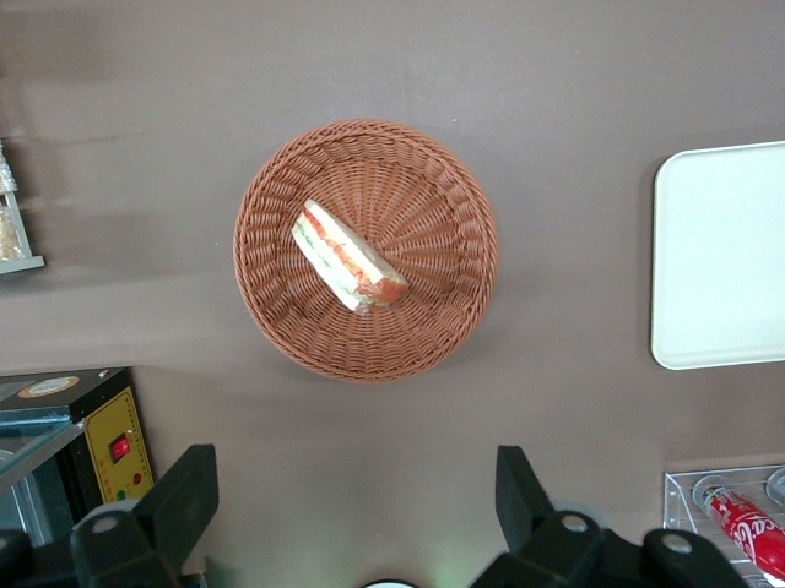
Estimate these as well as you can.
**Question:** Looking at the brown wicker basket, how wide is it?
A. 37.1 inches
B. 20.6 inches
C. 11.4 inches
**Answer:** C

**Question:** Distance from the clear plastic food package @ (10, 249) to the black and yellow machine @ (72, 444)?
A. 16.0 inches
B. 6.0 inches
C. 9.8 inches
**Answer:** C

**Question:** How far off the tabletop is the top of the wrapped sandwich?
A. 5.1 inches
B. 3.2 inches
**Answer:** A

